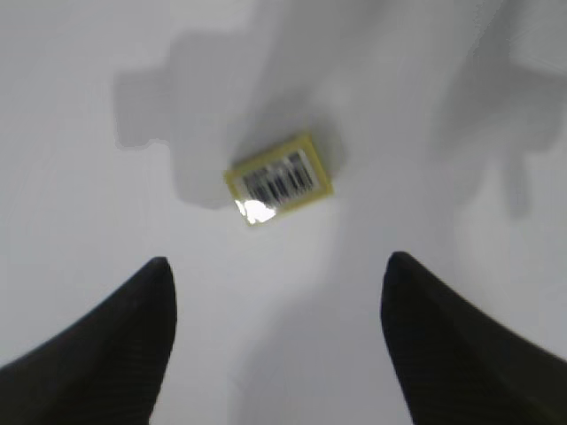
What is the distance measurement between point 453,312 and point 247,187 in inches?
2.90

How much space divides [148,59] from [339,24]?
6.1 centimetres

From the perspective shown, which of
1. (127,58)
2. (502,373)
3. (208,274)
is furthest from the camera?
(208,274)

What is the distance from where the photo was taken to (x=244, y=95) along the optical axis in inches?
5.52

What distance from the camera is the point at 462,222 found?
5.96 inches

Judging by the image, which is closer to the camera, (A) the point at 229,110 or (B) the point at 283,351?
(A) the point at 229,110

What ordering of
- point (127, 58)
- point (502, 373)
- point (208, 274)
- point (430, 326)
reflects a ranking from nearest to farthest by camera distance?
point (502, 373) < point (430, 326) < point (127, 58) < point (208, 274)

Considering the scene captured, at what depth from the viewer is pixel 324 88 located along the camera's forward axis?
13.9cm

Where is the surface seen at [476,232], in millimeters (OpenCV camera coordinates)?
(66, 13, 152)

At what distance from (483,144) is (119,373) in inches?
4.87

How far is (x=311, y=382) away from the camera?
17.5 centimetres

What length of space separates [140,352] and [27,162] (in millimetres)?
92

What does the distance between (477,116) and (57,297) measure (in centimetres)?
16.4

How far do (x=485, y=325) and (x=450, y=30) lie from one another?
0.090 m

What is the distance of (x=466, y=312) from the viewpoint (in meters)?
0.088

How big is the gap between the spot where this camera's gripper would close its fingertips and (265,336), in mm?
56

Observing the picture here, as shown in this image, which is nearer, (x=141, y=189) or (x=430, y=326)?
(x=430, y=326)

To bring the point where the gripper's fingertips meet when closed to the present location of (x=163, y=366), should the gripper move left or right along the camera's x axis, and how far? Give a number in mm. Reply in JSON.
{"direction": "left", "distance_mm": 29}

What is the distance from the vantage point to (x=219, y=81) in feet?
0.456

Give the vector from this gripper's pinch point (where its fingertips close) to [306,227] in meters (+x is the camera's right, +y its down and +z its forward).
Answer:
(0.009, -0.014, 0.033)

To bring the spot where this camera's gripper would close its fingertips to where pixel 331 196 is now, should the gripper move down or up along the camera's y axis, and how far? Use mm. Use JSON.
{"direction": "up", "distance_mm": 25}

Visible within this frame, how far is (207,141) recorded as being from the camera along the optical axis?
0.145 meters

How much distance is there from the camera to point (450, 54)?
13.4 cm

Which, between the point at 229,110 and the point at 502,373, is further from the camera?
the point at 229,110

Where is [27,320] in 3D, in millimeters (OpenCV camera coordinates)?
(-100, 49, 170)

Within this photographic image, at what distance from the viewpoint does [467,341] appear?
7.8cm

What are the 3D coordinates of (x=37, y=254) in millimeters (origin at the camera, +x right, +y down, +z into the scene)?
(-91, 21, 161)
